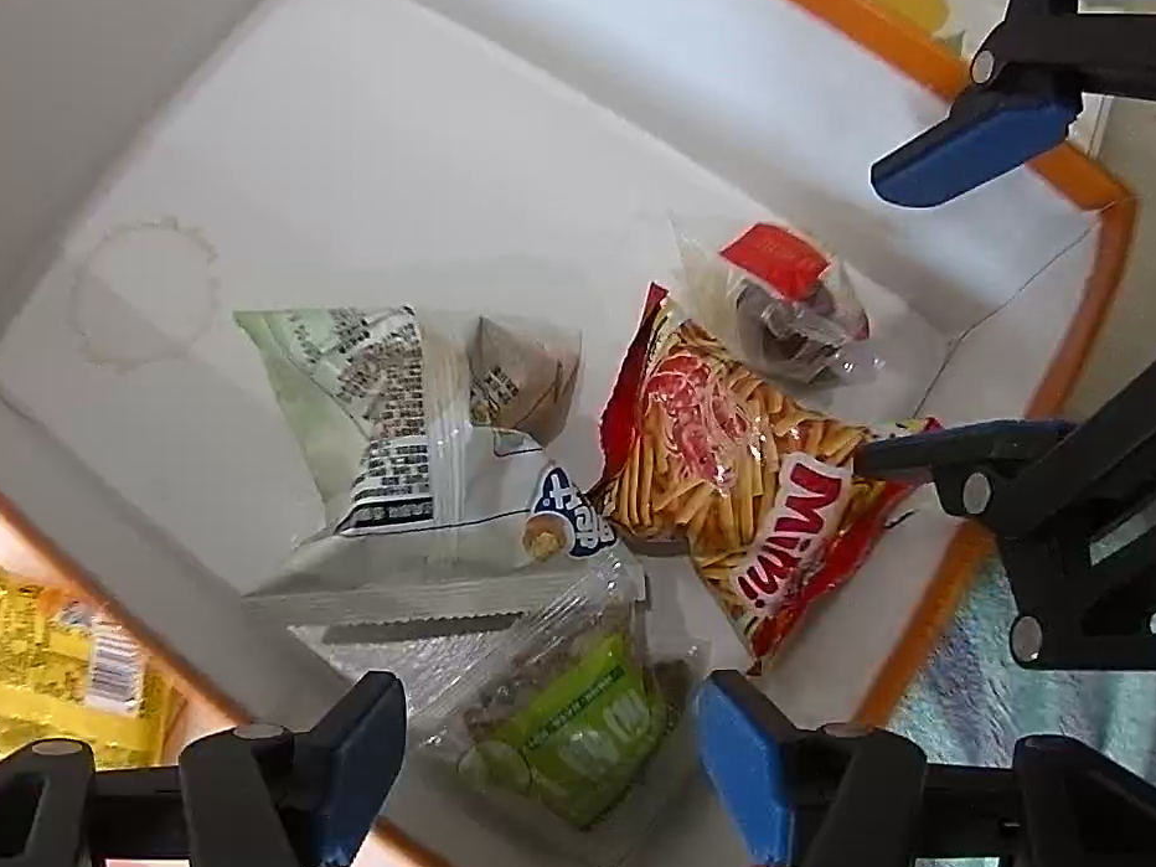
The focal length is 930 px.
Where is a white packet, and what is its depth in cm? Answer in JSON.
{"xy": [421, 419], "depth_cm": 22.8}
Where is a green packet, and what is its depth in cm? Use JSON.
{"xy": [572, 749], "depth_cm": 22.8}
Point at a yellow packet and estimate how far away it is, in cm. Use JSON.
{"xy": [41, 665], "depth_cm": 26.5}
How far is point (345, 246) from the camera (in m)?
0.31
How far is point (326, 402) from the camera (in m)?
0.25
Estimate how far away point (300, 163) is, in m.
0.32
